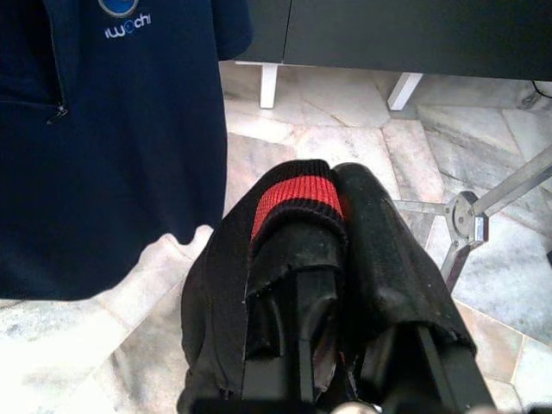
how far away is the surface at (62, 384) from the camera in this shot
Answer: Around 61.2 centimetres.
how far away is the surface at (133, 400) from the camera in this shot
Answer: Around 61.1 centimetres.
how far away is the surface at (294, 152) from the camera in this shot
Answer: Around 93.2 centimetres.
how far away is the surface at (178, 260) from the camera in this shot
Answer: Around 74.9 centimetres.
how far away is the surface at (376, 90) from the camera in this shot
Answer: Around 108.1 centimetres.
how far away is the surface at (533, 395) from the camera in this shot
Answer: Around 68.9 centimetres.
What is the true 3D distance from the surface at (376, 90) to the surface at (133, 400)?
Answer: Roughly 101.1 centimetres in a straight line.
Estimate how far from the lens the surface at (40, 310) is.
Answer: Estimated at 66.8 centimetres.
